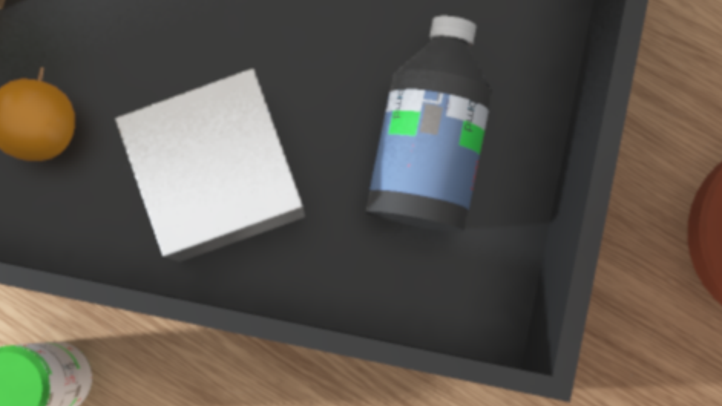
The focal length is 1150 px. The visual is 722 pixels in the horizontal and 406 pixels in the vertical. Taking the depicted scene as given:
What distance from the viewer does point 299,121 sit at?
0.846 meters

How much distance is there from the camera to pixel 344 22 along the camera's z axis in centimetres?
85.4

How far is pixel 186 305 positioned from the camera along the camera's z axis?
2.343 feet

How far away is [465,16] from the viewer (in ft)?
2.810

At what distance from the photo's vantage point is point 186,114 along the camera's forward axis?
762 millimetres

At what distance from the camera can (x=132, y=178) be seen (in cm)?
83.8

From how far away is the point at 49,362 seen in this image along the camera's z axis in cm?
71.7

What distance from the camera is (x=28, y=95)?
2.571ft
